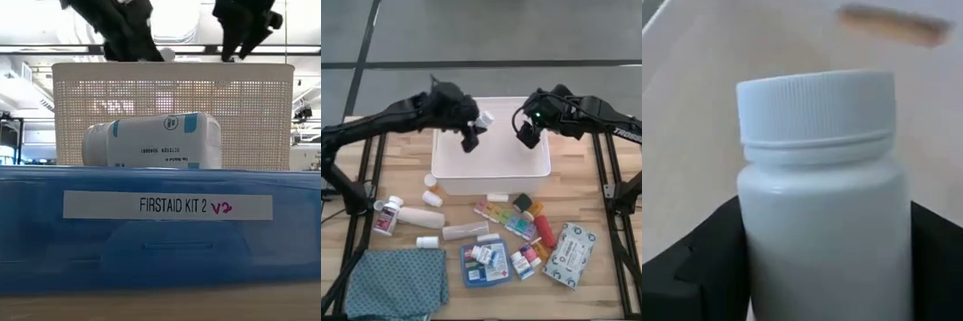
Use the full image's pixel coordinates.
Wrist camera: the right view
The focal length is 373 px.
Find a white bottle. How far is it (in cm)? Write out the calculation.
Location: (822, 226)
Edge pixels: (741, 213), (909, 208)
Span in pixels = √((909 - 741)² + (213 - 208)²) = 168 px
Actual span ≈ 3.7 cm
Depth = focal length · actual span / span in pixels = 373 · 3.7 / 168 = 8.2 cm
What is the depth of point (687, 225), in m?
0.321
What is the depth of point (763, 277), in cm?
8.3
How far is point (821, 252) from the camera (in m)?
0.075
